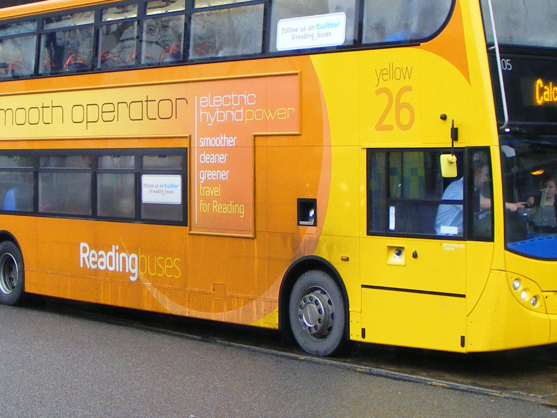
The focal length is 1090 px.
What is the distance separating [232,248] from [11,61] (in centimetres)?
489

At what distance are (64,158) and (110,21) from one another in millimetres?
1963

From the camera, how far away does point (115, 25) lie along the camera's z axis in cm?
1306

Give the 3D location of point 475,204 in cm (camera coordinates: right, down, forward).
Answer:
(171, -5, 974)

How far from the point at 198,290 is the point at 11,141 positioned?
410cm

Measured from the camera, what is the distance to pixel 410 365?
10853 millimetres

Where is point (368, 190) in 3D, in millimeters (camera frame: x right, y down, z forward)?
(853, -185, 10569)

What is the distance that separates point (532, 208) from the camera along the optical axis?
984cm

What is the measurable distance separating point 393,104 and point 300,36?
1.39 m

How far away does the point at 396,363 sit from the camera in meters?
10.9

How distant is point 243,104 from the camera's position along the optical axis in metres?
11.6

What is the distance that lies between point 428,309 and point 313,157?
1964 mm

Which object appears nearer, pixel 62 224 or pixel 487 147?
pixel 487 147

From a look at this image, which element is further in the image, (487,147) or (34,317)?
(34,317)

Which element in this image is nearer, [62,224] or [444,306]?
[444,306]

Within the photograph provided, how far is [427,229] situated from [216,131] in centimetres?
290

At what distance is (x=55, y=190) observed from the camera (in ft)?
46.5

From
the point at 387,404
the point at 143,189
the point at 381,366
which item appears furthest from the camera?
the point at 143,189

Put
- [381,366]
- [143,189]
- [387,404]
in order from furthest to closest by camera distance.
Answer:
[143,189] > [381,366] > [387,404]

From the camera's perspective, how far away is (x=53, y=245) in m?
14.2

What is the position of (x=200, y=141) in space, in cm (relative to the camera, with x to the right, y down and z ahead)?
(-86, -74, 1208)

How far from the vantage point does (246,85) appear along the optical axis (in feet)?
37.9

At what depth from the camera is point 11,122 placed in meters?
14.7
